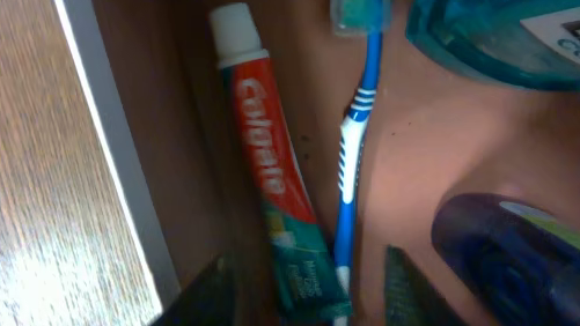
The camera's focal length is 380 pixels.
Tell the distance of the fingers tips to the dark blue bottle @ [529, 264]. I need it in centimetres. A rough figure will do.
roughly 9cm

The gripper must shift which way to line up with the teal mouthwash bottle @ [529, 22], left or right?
right

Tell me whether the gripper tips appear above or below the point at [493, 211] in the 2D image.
below

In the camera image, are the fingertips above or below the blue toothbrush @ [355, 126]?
below

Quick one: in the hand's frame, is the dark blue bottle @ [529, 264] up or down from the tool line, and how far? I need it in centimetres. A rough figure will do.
down by 2cm

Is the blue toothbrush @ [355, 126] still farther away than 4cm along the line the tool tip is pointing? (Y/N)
Y

